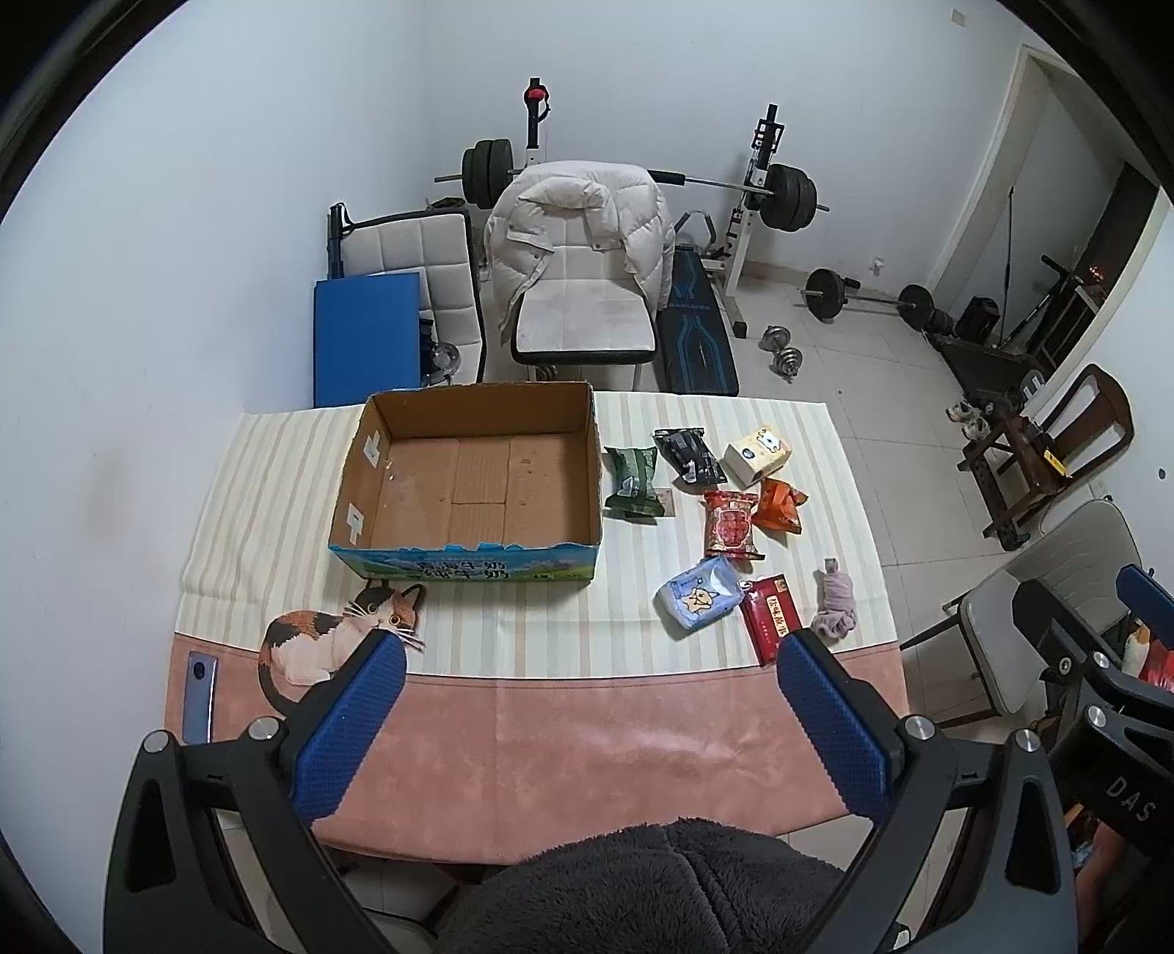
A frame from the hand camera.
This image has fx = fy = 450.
The spot occupied by the orange bag seen at (779, 505) is where the purple cloth seen at (836, 607) needs to end up; what move in the camera's left/right, up/down and forward/back directions gets it there? Report lengths in inches. Left by 2.2 in; up by 5.2 in; forward by 3.1 in.
The purple cloth seen at (836, 607) is fixed in place; which horizontal direction should the green pouch seen at (632, 479) be shifted to reach it? Right.
Which way does the purple cloth seen at (836, 607) have to go in the picture to reach the cream tissue box seen at (759, 453)? Up or down? Up.
Does the cream tissue box seen at (759, 453) measure more than 1.6 in in width? Answer yes or no. Yes.
Relative to the purple cloth seen at (836, 607), is the black pouch seen at (685, 453) up or down in the image? Up.
